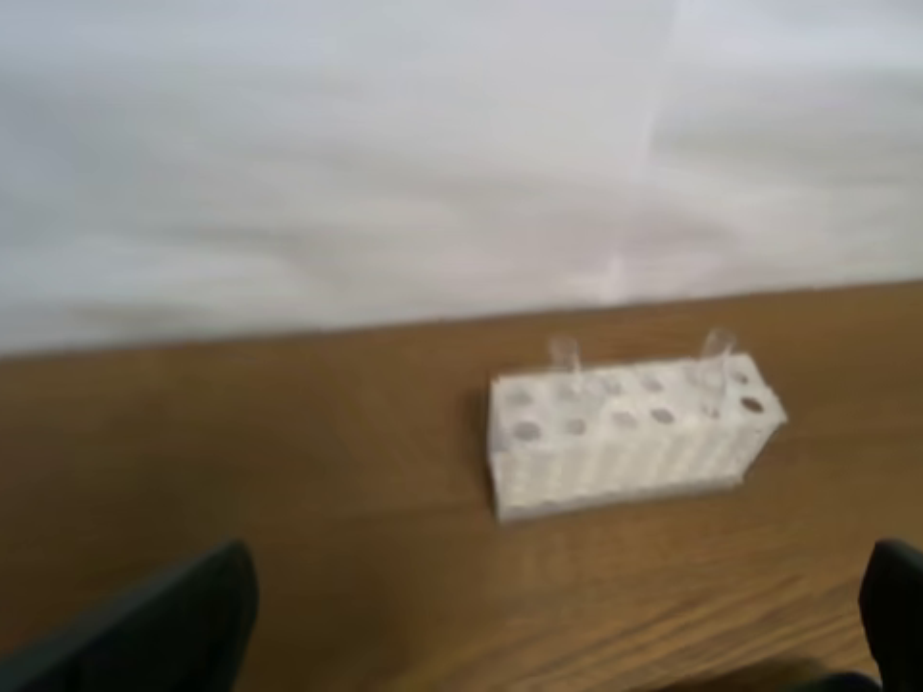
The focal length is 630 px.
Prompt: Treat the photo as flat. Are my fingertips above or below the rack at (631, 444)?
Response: The fingertips appear below the rack at (631, 444) in the photo.

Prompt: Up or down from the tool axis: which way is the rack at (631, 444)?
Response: It's down in the gripper's frame.

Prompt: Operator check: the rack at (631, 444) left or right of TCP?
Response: Should be right.

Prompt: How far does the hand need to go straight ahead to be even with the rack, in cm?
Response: Roughly 24 cm ahead of the tips.

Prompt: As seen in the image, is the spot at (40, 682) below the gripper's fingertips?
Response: Yes.

